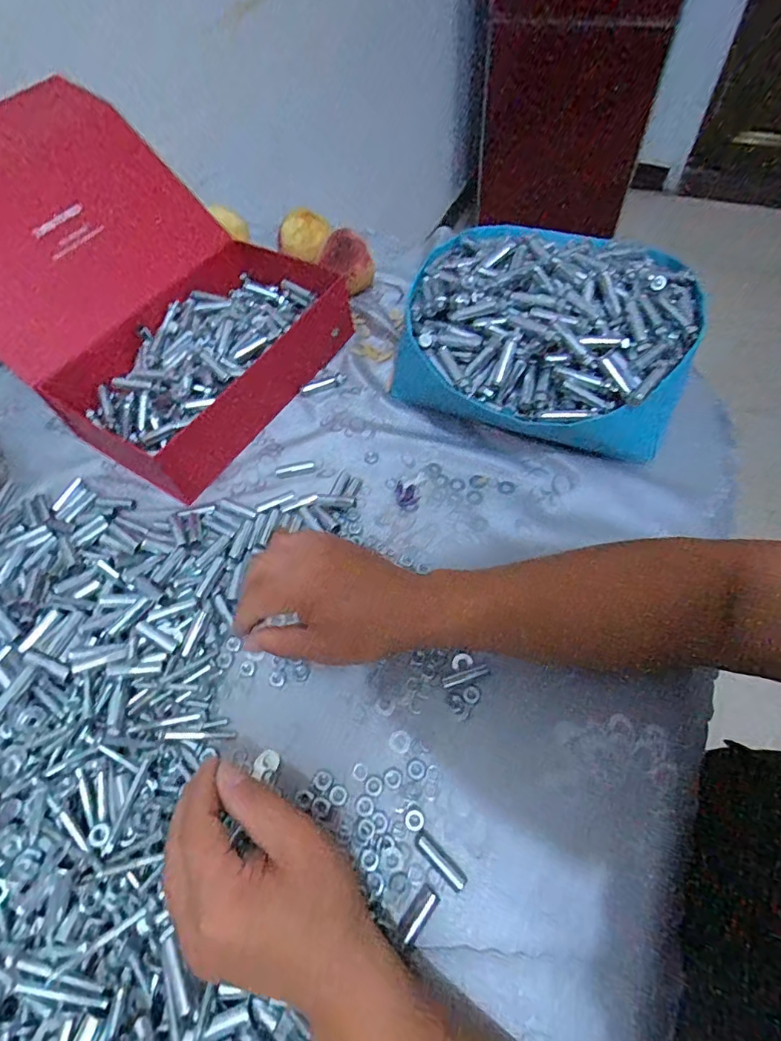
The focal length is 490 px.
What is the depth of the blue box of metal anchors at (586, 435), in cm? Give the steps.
Endpoints: (408, 296), (690, 373)
True span ≈ 30.4 cm
Apparent span = √((690 − 408)² + (373 − 296)²) = 292 px
Distance from the camera = focal length × true span ÷ apparent span = 490 × 30.4 ÷ 292 = 51.0 cm
